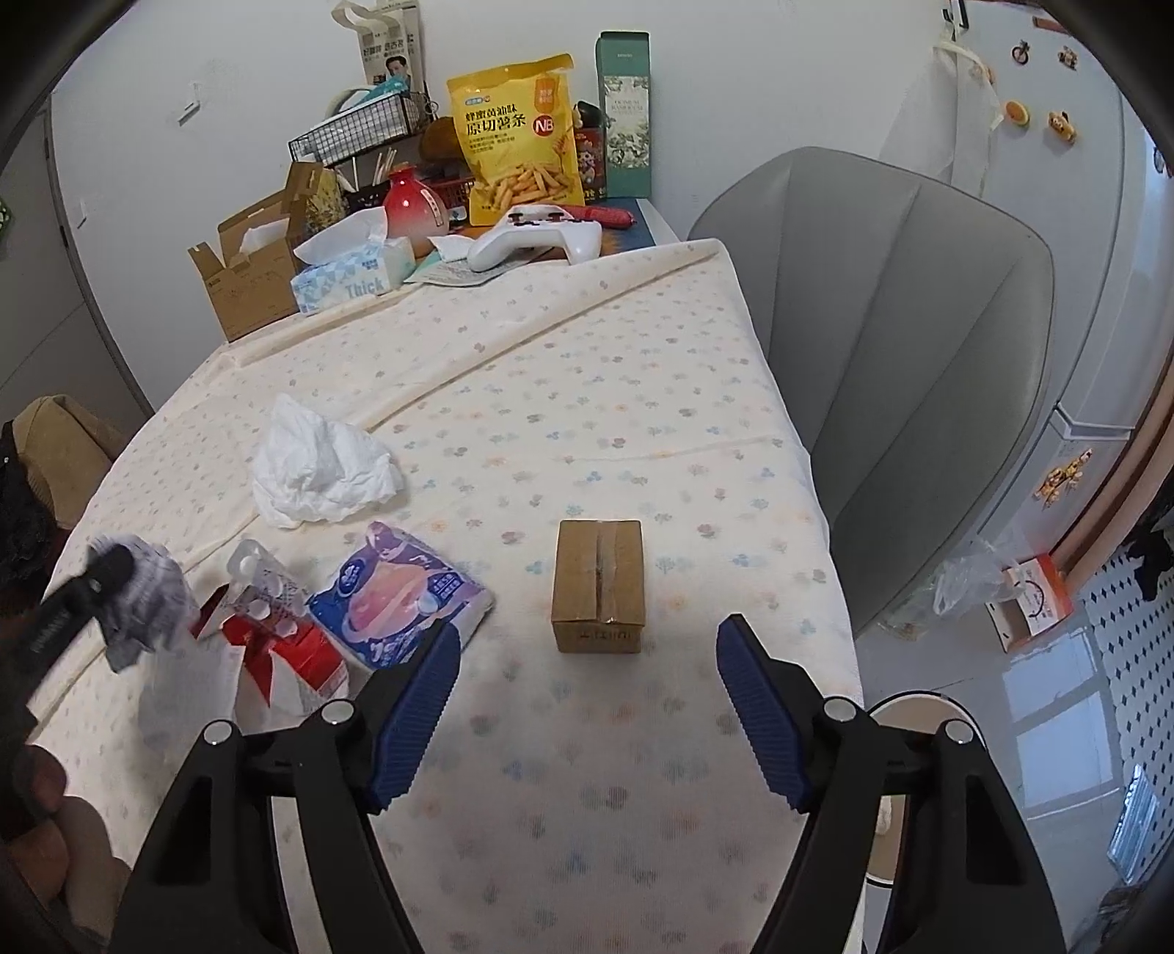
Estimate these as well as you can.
the small cardboard box located at (598,584) width, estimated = 3 cm
the purple tissue packet z-depth = 16 cm
the small cardboard box located at (598,584) end-to-end length = 5 cm
the blister pack z-depth = 15 cm
farther item, the small cardboard box located at (598,584) vs the open carton = the open carton
nearer item, the grey chair vs the crumpled white tissue = the crumpled white tissue
more distant: the white game controller or the yellow snack bag = the yellow snack bag
